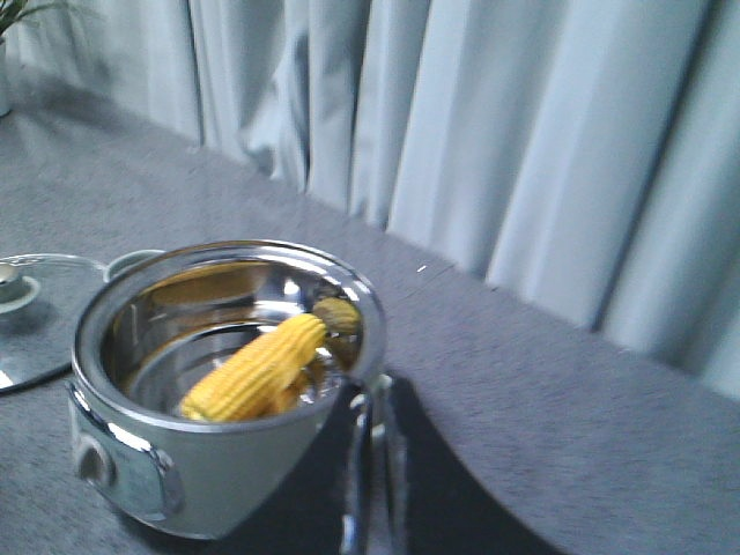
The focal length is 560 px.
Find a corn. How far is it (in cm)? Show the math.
Pixel: (237, 392)
Edge pixels: (238, 350), (275, 396)
Size in the image = √((275 - 238)² + (396 - 350)²) = 59 px
Real size ≈ 4.9 cm
Distance from the camera = focal length · real size / size in the image = 560 · 4.9 / 59 = 46.5 cm
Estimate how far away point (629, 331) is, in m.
0.69
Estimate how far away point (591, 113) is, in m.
0.60
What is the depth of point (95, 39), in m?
1.19
